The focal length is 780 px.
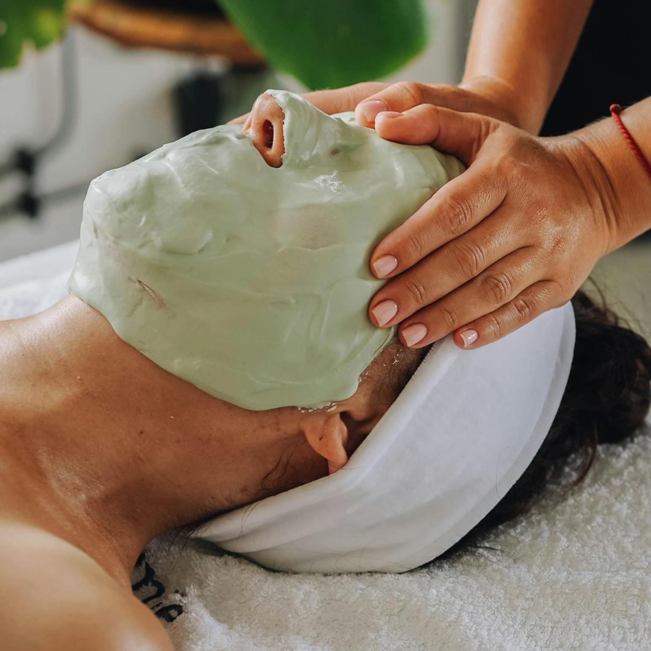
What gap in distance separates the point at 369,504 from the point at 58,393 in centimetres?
41

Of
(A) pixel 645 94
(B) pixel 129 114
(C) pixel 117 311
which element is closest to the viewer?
(C) pixel 117 311

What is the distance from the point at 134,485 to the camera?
0.96 meters

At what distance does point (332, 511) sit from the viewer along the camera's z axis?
1.01m

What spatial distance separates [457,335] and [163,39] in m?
1.88

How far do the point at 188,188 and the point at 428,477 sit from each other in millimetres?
484

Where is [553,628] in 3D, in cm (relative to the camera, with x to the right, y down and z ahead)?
(28, 37, 95)

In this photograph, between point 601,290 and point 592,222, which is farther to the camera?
point 601,290

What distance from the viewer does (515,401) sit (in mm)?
1064

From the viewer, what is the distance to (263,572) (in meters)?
1.05

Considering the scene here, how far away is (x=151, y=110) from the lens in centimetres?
267

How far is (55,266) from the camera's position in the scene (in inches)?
64.4

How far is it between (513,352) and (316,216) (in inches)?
13.8

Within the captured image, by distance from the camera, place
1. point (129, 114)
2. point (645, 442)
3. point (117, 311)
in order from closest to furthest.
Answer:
1. point (117, 311)
2. point (645, 442)
3. point (129, 114)

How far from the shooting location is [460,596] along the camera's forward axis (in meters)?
1.00

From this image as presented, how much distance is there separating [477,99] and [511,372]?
17.6 inches

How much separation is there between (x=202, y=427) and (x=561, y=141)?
60 centimetres

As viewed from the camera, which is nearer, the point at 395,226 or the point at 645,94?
the point at 395,226

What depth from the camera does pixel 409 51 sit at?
64.5 inches

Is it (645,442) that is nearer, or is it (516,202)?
(516,202)

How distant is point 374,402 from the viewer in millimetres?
982

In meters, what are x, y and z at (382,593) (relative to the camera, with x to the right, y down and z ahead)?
(0.07, 0.35, 1.01)

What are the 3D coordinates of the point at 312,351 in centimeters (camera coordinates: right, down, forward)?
(-1, 3, 89)
